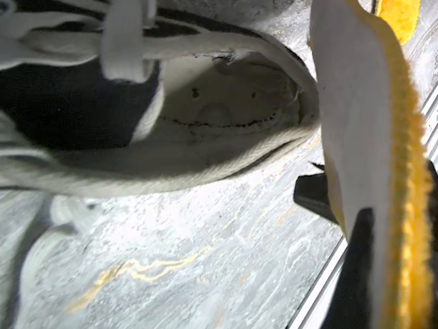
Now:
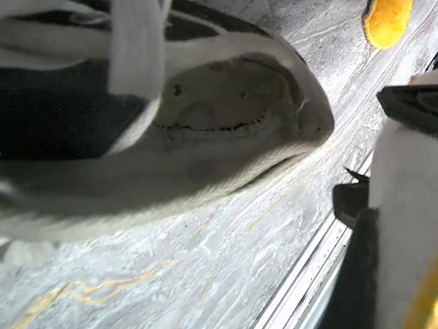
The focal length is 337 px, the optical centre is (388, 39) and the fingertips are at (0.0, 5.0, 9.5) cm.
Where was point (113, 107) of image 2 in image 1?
[129, 100]
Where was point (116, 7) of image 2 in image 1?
[108, 14]
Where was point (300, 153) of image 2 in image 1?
[297, 138]
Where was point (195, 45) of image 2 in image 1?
[176, 40]
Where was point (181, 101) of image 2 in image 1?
[199, 101]
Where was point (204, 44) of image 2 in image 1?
[184, 40]
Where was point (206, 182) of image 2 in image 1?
[214, 162]
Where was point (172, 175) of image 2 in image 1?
[192, 162]
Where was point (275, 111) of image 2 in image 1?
[283, 108]
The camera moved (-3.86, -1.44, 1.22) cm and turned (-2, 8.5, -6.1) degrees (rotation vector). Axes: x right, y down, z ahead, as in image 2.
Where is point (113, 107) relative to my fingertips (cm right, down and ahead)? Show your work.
Same point in image 1: (129, 100)
Lens distortion: small
With the camera's turn undone = (129, 100) rotated by (2, -8.5, 6.1) degrees = (35, 61)
Disparity in x = 35 - 113 = -78 px
Pixels from centre = 35 - 388 = -353 px
Depth = (focal length × move right - pixels from centre × move ahead) / disparity = (337 × (-3.86) - (-353) × 1.22) / (-78) = (-1300.82 - (-430.66)) / (-78) = -870.16 / (-78) = 11.2 cm
Right of the camera ≈ -9.1 cm
Down from the camera ≈ 2.1 cm
From the fingertips = (right, down, depth) - fingertips = (-9.1, 2.1, 11.2) - (0.0, 5.0, 9.5) = (-9.1, -2.9, 1.7) cm
Would closing now pinch that exact spot? no
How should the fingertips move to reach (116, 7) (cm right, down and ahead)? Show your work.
Same point in image 1: (108, 14)
Lens distortion: small
With the camera's turn undone = (108, 14) rotated by (2, -8.5, 6.1) degrees = (15, -40)
Disparity in x = 15 - 116 = -101 px
Pixels from centre = 15 - 388 = -373 px
Depth = (focal length × move right - pixels from centre × move ahead) / disparity = (337 × (-3.86) - (-373) × 1.22) / (-101) = (-1300.82 - (-455.06)) / (-101) = -845.76 / (-101) = 8.4 cm
Right of the camera = (x - centre x) × depth / focal length = (116 - 388) × 8.4 / 337 = -6.8 cm
Down from the camera = (y - centre y) × depth / focal length = (7 - 39) × 8.4 / 337 = -0.8 cm
From the fingertips = (right, down, depth) - fingertips = (-6.8, -0.8, 8.4) - (0.0, 5.0, 9.5) = (-6.8, -5.8, -1.1) cm
Would closing now pinch that exact spot? no
